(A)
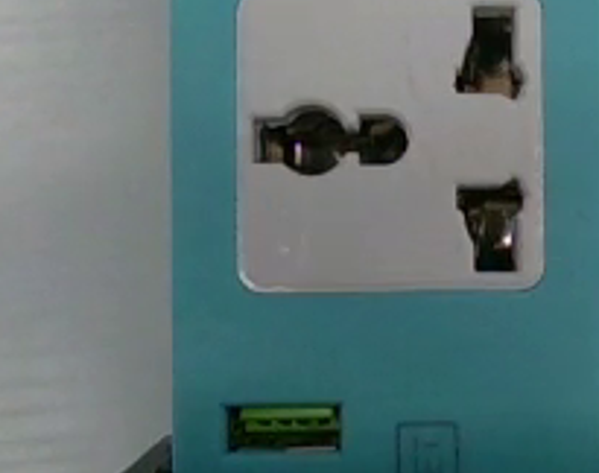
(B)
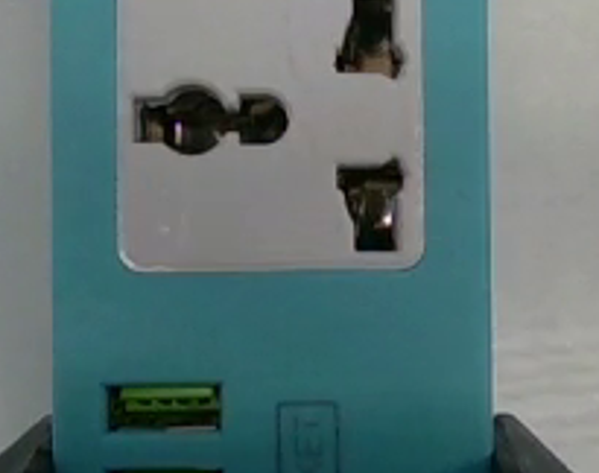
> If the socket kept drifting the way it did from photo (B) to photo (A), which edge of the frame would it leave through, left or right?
Right
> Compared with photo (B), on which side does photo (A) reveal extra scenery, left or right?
Left
